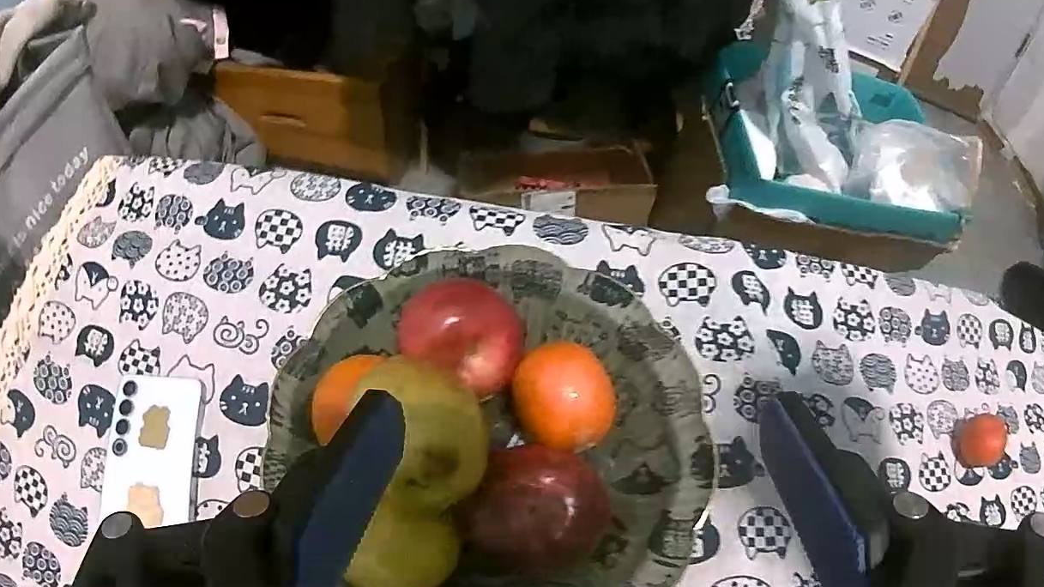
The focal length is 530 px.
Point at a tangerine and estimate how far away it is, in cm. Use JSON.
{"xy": [561, 384], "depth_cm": 26.4}
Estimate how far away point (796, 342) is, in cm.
36.3
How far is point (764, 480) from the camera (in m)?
0.285
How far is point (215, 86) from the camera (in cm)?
70.0
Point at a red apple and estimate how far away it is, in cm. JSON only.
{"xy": [537, 512], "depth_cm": 22.1}
